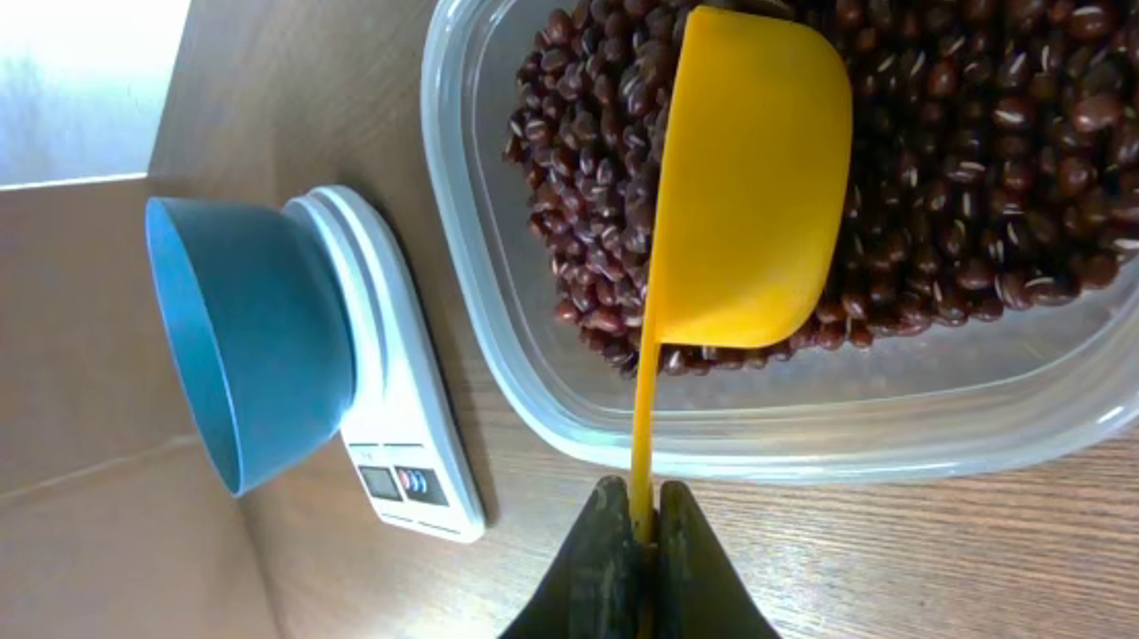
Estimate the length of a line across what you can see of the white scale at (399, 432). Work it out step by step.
Actual span ≈ 21.5 cm
Edge pixels: (324, 188), (430, 533)
Span in pixels = √((430 − 324)² + (533 − 188)²) = 361 px
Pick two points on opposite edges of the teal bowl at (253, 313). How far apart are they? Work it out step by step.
Actual span ≈ 14.1 cm
Edge pixels: (221, 202), (295, 461)
Span in pixels = √((295 − 221)² + (461 − 202)²) = 269 px
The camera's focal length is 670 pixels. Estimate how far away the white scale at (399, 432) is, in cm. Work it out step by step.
Depth = focal length × actual span / span in pixels = 670 × 21.5 / 361 = 39.9 cm
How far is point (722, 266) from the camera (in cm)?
11.1
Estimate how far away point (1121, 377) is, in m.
0.072
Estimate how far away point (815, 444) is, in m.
0.106
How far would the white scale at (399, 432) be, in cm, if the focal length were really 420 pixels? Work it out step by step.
Depth = focal length × actual span / span in pixels = 420 × 21.5 / 361 = 25.0 cm
